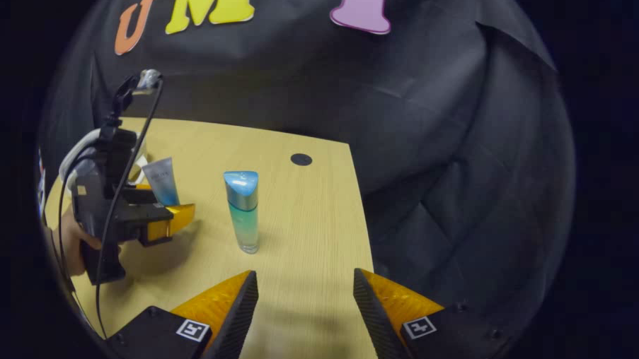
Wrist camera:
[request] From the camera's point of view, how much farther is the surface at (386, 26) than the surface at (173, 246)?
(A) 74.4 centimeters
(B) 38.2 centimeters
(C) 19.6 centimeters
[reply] (C) 19.6 centimeters
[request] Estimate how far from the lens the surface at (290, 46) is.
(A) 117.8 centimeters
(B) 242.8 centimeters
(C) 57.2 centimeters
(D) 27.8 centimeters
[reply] (C) 57.2 centimeters
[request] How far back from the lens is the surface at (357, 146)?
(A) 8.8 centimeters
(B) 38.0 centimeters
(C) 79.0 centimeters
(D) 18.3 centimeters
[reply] (C) 79.0 centimeters
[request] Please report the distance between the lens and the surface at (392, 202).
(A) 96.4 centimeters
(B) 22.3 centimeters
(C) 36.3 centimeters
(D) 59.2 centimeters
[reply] (A) 96.4 centimeters
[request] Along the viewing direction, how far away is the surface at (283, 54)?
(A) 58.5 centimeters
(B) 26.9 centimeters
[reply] (A) 58.5 centimeters
